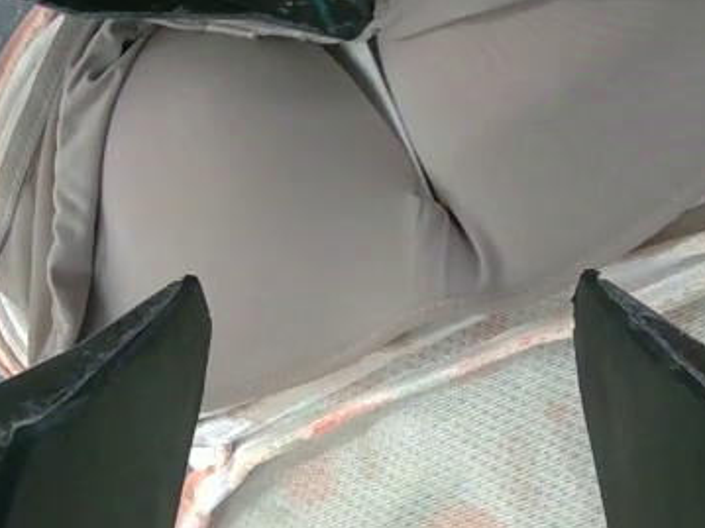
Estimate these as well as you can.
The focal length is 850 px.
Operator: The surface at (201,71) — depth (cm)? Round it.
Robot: 23 cm
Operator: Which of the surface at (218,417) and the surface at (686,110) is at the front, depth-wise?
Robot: the surface at (686,110)
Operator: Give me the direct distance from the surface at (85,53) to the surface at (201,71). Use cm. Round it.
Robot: 4 cm
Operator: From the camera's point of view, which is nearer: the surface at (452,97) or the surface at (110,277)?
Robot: the surface at (452,97)
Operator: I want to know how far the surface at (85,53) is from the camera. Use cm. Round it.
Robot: 25 cm
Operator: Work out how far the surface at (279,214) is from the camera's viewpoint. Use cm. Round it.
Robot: 23 cm
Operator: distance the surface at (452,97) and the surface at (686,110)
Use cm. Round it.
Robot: 6 cm
